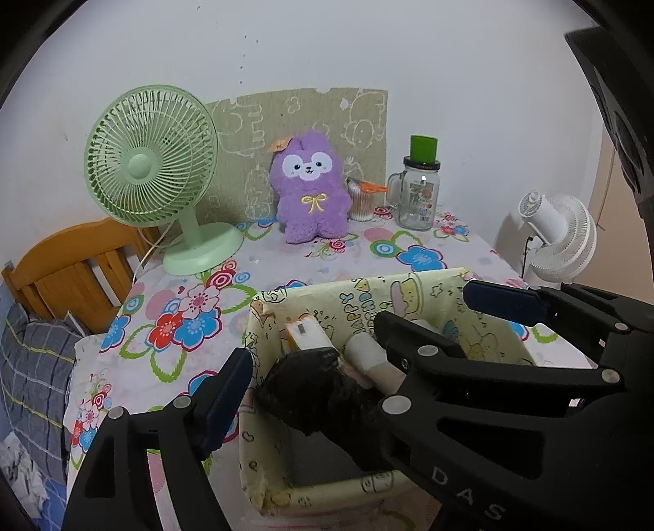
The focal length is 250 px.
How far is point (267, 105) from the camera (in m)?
0.40
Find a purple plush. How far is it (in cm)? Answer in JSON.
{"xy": [311, 192], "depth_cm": 41.4}
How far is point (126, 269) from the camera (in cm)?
52.0
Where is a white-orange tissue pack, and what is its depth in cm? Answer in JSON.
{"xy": [304, 335], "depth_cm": 18.7}
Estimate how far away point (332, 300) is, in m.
0.20
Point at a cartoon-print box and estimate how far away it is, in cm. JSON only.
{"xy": [368, 302], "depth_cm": 21.3}
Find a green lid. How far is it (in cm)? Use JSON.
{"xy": [424, 149], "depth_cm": 38.2}
